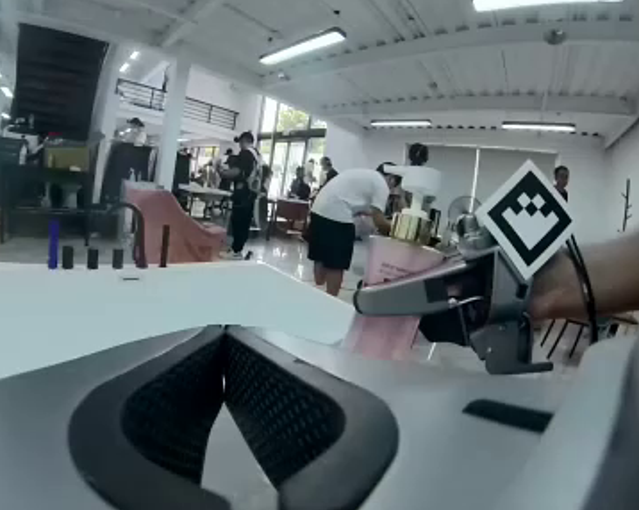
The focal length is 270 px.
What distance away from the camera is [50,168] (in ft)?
5.621

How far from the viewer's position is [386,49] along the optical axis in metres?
2.741

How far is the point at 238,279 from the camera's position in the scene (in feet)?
4.281

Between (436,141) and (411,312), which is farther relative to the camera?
(436,141)

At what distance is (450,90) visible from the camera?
12.546 feet

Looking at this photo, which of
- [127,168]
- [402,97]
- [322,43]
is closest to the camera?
[322,43]

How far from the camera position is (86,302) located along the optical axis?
0.759 meters

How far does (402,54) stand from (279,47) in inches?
62.00

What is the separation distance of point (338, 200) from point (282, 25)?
2.230 metres

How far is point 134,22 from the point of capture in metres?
1.966

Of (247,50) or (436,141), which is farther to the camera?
(436,141)

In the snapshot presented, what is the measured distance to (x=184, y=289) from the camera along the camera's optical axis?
1080 mm

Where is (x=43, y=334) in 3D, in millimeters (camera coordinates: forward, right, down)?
(636, -916, 357)

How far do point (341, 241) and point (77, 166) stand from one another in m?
3.049

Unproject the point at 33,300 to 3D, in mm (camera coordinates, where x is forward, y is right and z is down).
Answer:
(596, -934, 229)

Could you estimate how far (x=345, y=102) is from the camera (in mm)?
4928

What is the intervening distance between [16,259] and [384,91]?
5.538 meters

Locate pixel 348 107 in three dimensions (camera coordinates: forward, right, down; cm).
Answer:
(487.9, 71.5, -277.1)

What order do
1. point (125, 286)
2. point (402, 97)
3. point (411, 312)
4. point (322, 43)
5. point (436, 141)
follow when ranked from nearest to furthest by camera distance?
point (411, 312)
point (125, 286)
point (322, 43)
point (402, 97)
point (436, 141)

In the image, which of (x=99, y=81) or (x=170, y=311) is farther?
(x=99, y=81)

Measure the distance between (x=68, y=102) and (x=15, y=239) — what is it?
2.874 m

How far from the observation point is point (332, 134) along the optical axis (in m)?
5.867

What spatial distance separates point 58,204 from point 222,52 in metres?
3.209
